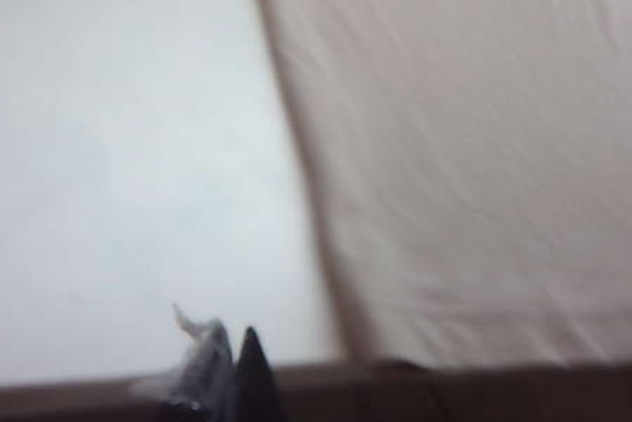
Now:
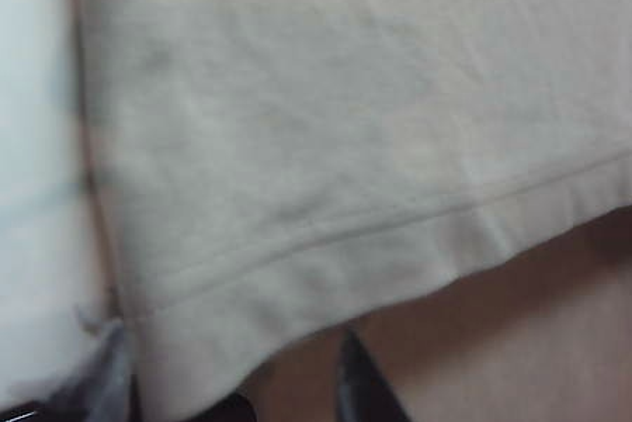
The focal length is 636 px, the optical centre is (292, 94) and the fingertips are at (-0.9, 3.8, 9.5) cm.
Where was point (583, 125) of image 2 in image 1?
out of view
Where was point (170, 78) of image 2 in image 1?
[361, 220]
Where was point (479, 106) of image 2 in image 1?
[557, 262]
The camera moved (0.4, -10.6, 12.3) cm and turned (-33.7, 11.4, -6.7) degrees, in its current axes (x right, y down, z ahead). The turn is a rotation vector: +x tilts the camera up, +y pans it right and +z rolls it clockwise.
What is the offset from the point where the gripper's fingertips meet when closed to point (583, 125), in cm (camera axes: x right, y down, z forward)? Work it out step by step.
Same point in image 1: out of view, so can't triangulate
Depth ≈ 24.2 cm
Right of the camera = (x - centre x) × depth / focal length = (583 - 292) × 24.2 / 636 = 11.1 cm
Down from the camera = (y - centre y) × depth / focal length = (125 - 94) × 24.2 / 636 = 1.2 cm
From the fingertips = (right, down, depth) - fingertips = (11.1, 1.2, 24.2) - (-0.9, 3.8, 9.5) = (12.0, -2.6, 14.7) cm
Is that point where the fingertips would close? no
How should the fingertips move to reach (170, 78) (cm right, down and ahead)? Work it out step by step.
Same point in image 1: (361, 220)
Lens distortion: small
With the camera's turn undone = (361, 220) rotated by (33.7, -11.4, 6.7) degrees = (238, -170)
Parallax in y = -170 - 78 = -248 px
Pixels from centre = -170 - 94 = -264 px
Depth = (focal length × move down - pixels from centre × move ahead) / parallax = (636 × (-10.6) - (-264) × 12.3) / (-248) = (-6741.6 - (-3247.2)) / (-248) = -3494.4 / (-248) = 14.1 cm
Right of the camera = (x - centre x) × depth / focal length = (170 - 292) × 14.1 / 636 = -2.7 cm
Down from the camera = (y - centre y) × depth / focal length = (78 - 94) × 14.1 / 636 = -0.4 cm
From the fingertips = (right, down, depth) - fingertips = (-2.7, -0.4, 14.1) - (-0.9, 3.8, 9.5) = (-1.8, -4.2, 4.6) cm
Is that point where the fingertips would close? no
